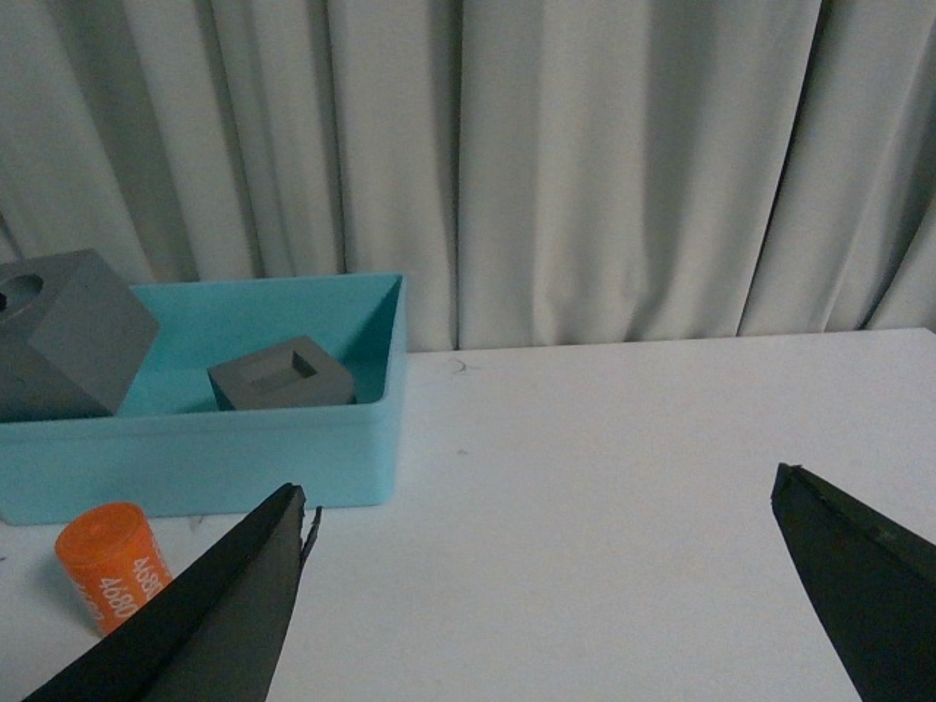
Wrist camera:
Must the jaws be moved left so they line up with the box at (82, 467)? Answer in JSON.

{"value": true}

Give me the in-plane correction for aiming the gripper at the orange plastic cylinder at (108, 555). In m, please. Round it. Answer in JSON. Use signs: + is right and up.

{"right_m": -0.21, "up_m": -0.19}

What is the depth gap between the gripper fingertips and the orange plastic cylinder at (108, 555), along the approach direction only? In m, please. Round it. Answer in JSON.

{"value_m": 0.15}

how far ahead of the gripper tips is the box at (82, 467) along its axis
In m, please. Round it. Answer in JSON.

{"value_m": 0.24}

